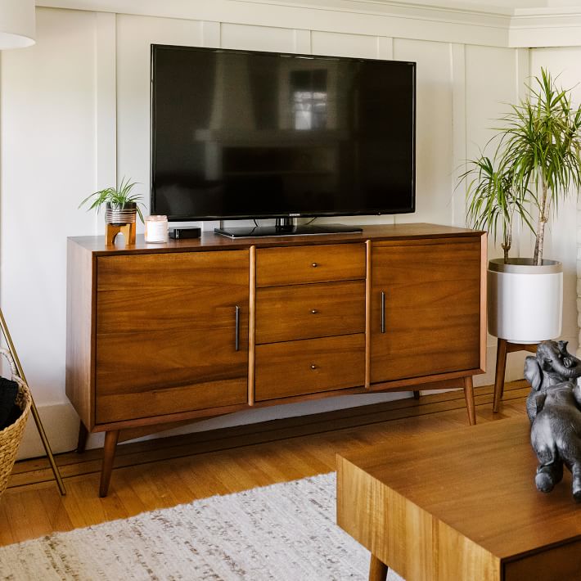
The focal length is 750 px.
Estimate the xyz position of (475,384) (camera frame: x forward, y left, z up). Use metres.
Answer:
(3.83, -0.94, -0.47)

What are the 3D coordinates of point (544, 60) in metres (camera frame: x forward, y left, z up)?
(3.79, -1.28, 1.15)

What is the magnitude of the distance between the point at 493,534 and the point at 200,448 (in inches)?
69.3

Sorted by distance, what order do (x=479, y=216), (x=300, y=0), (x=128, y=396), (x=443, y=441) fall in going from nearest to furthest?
1. (x=443, y=441)
2. (x=128, y=396)
3. (x=300, y=0)
4. (x=479, y=216)

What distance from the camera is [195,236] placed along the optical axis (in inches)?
111

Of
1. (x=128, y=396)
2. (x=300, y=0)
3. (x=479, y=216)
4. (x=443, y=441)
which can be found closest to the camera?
(x=443, y=441)

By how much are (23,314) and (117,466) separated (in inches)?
26.2

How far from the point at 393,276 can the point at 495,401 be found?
93 centimetres

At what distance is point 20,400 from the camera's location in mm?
2465

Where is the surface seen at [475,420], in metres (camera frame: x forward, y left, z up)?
(3.25, -0.80, -0.56)

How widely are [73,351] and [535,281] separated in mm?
1946

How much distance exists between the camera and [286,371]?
2771mm

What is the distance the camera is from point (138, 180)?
2.96 m

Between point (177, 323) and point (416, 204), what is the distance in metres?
1.51

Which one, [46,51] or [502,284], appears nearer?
[46,51]

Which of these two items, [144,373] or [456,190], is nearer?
[144,373]

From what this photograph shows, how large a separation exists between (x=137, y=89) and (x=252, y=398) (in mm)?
1261

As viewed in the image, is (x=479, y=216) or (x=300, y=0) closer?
(x=300, y=0)

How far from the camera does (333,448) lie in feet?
9.76

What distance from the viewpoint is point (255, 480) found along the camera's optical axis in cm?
266

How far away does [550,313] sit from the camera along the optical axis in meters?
3.31

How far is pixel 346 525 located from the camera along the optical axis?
1698mm

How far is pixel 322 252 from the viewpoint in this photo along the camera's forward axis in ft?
9.14
